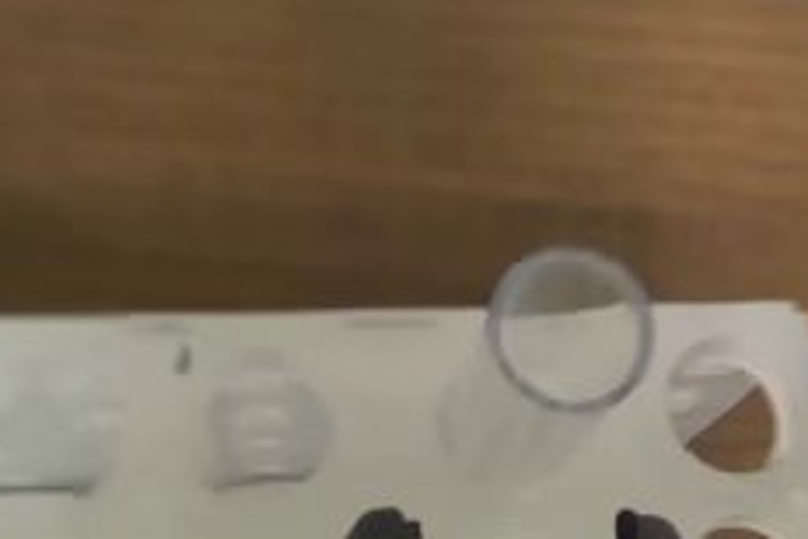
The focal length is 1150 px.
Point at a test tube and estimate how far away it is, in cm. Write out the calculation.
Location: (557, 362)
Opposite edges: (480, 338), (618, 405)
Size in pixels = √((618 − 480)² + (405 − 338)²) = 153 px
Real size ≈ 1.9 cm
Distance from the camera = focal length × real size ÷ size in pixels = 1150 × 1.9 ÷ 153 = 14.3 cm
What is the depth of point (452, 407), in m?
0.153
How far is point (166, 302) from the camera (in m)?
0.240
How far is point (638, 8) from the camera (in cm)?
29.6
